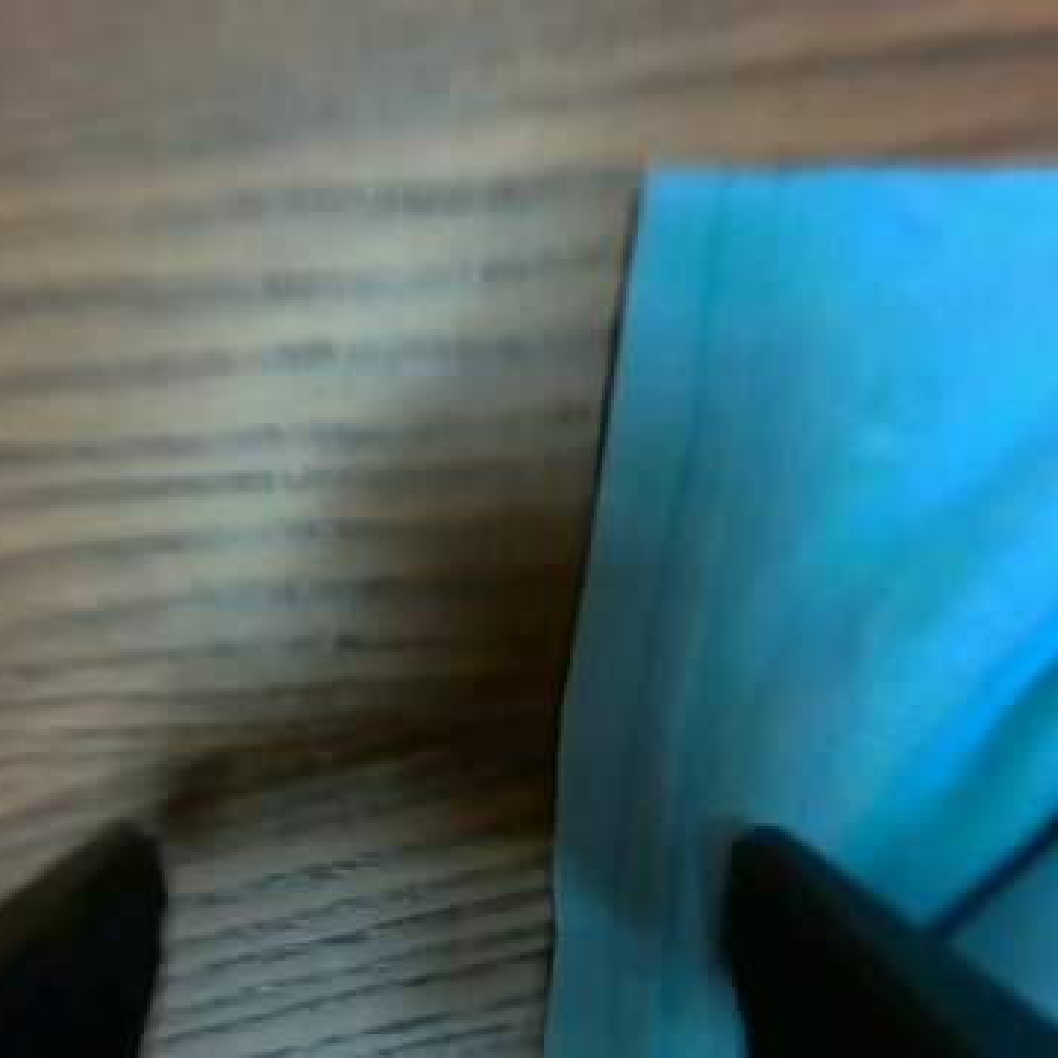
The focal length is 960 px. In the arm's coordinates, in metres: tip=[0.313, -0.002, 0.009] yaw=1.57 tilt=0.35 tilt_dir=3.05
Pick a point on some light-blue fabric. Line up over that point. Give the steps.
Light-blue fabric: at (988, 568)
Going straight down, the gripper lands at: (434, 800)
Gap right in the picture ≈ 0.067 m
Gap up in the picture ≈ 0.029 m
Picture right, in the arm's axes = (cos(yaw), sin(yaw)) = (cos(1.57), sin(1.57)) = (0.001, 1.000)
Picture up, in the arm's axes = (-sin(yaw), cos(yaw)) = (-1.000, 0.001)
Move = gap right · picture right + gap up · picture up = 0.067 · (0.001, 1.000) + 0.029 · (-1.000, 0.001) = (-0.029, 0.067) m
Goal = tip + move = (0.313, -0.002) + (-0.029, 0.067) = (0.284, 0.065) m
Length of the move = √((-0.029)² + 0.067²) = 0.073 m
Lined up already (within 0.02 m)? 0.073 ≥ 0.02, so no
